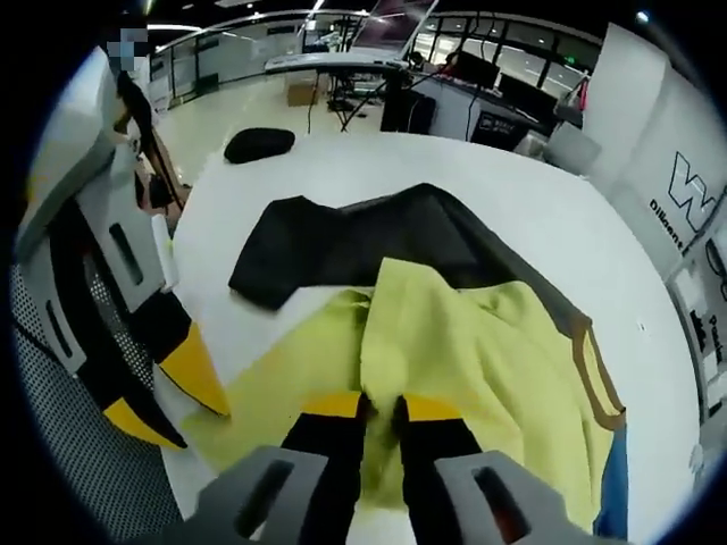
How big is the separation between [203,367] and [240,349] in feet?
0.15

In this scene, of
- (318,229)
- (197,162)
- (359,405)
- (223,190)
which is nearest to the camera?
(359,405)

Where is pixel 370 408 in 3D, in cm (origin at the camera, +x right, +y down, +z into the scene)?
(-0.3, 6.2, 11.0)

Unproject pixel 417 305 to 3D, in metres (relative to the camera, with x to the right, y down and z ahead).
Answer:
(0.023, 0.013, 0.139)

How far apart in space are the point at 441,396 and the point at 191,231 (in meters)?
0.24

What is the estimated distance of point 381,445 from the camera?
10.3cm

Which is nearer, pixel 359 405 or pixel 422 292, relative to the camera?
pixel 359 405

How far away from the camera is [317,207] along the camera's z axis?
6.78 inches

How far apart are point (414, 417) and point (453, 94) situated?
2.28 meters

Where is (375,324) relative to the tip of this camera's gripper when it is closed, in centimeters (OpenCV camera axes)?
(-1.3, -3.3, 0.9)

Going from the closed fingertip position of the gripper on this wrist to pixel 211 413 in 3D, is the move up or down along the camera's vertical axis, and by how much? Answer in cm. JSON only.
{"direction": "down", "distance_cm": 2.0}

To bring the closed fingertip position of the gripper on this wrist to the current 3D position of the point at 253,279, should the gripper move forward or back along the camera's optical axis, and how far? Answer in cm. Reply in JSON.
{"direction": "forward", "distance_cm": 2.1}

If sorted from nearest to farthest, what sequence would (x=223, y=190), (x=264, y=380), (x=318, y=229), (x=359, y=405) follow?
1. (x=359, y=405)
2. (x=264, y=380)
3. (x=318, y=229)
4. (x=223, y=190)

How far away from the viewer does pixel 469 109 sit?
144.7cm

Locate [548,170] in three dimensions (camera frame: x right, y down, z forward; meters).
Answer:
(0.449, -0.300, 0.462)

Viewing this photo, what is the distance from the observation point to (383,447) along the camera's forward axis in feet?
0.34

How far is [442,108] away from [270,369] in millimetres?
2352

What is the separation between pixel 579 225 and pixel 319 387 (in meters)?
0.48

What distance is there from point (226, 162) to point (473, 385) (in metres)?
0.36

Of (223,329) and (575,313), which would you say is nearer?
(223,329)

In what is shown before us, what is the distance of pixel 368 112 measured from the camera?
272.3cm

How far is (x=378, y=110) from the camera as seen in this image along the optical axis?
9.338 feet

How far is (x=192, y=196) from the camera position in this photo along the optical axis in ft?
0.66

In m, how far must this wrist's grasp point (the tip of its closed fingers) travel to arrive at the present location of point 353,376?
0.03

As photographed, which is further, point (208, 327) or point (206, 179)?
point (206, 179)

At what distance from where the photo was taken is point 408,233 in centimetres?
19.5

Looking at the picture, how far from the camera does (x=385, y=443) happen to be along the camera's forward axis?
103 millimetres
